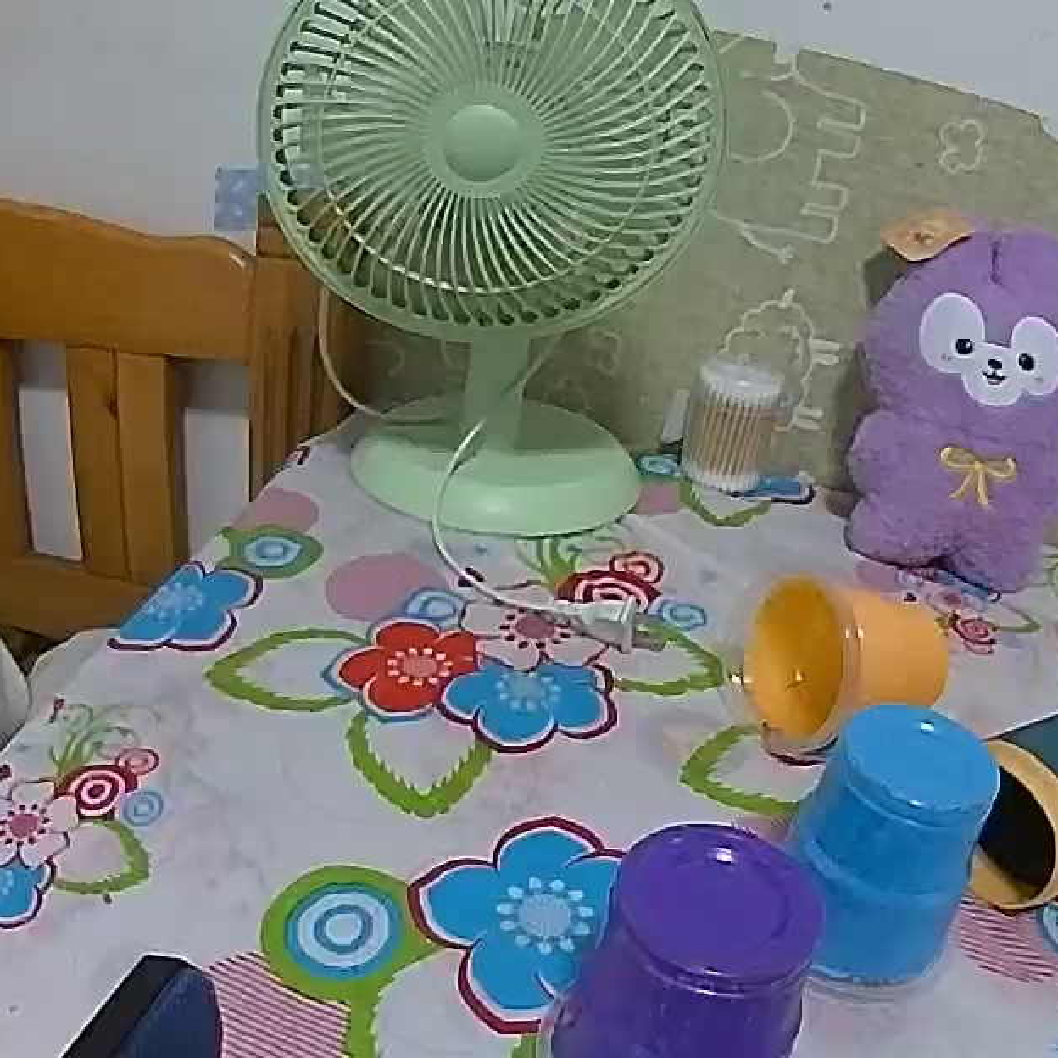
bigger irl out of the blue cup at (894, 812) and the purple plush toy: the purple plush toy
Left/right direction to push the purple plush toy to the green fan: left.
Given the location of the orange cup at (828, 651), the move that brings the purple cup at (687, 996) there in camera terms is 7 centimeters right, 8 centimeters up and 20 centimeters forward.
Left/right direction to push the blue cup at (894, 812) to the purple cup at (687, 996): left.
Toward the blue cup at (894, 812), the purple cup at (687, 996) must move in the image in this vertical direction: up.
